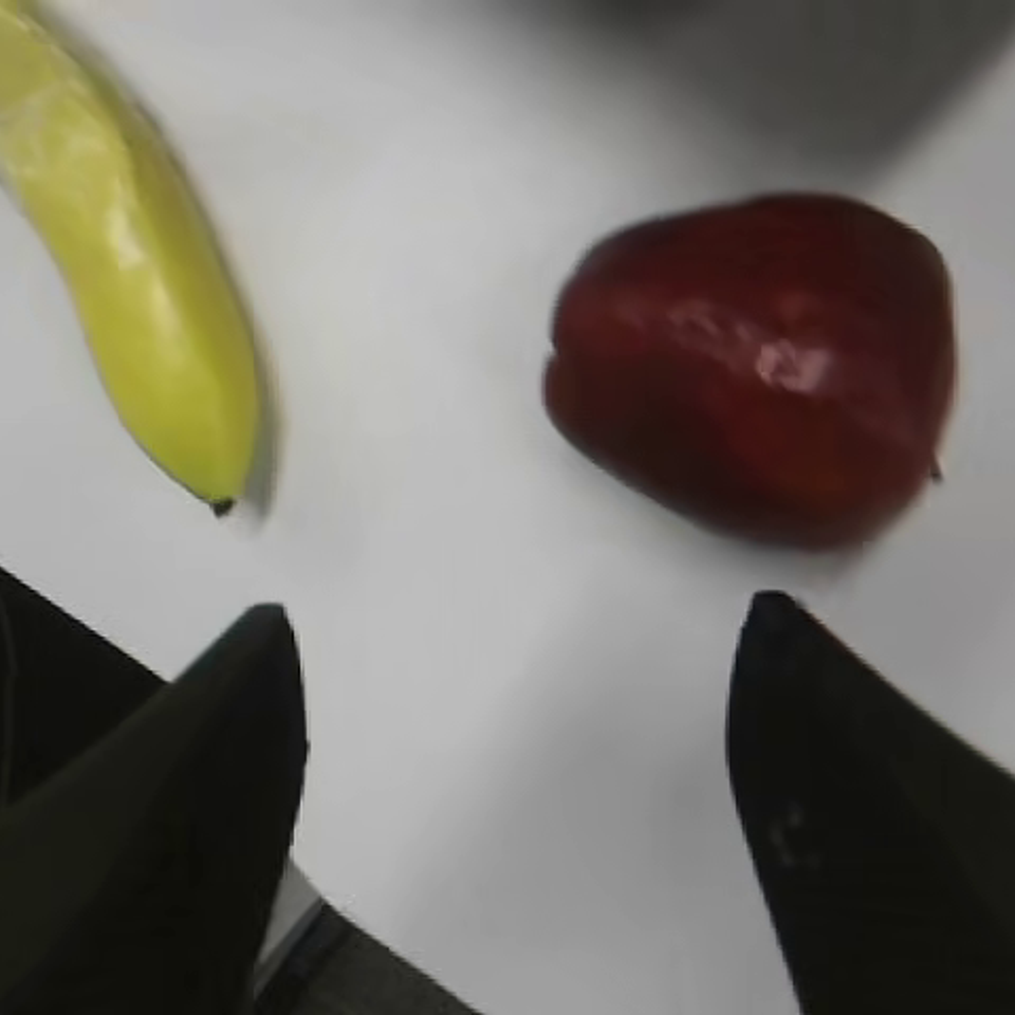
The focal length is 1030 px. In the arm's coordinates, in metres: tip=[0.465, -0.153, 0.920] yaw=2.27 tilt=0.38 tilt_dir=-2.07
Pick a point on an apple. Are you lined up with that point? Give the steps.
Apple: at (760, 360)
Where the gripper would land: (591, 527)
Gap right in the image ≈ 0.035 m
Gap up in the image ≈ 0.040 m
Image right, in the arm's axes = (cos(yaw), sin(yaw)) = (cos(2.27), sin(2.27)) = (-0.644, 0.765)
Image up, in the arm's axes = (-sin(yaw), cos(yaw)) = (-0.765, -0.644)
Move = gap right × image right + gap up × image up = 0.035 × (-0.644, 0.765) + 0.040 × (-0.765, -0.644) = (-0.053, 0.001) m
Goal = tip + move = (0.465, -0.153) + (-0.053, 0.001) = (0.412, -0.152) m
Distance to move = √((-0.053)² + 0.001²) = 0.053 m
Lined up (within 0.02 m)? 0.053 ≥ 0.02, so no
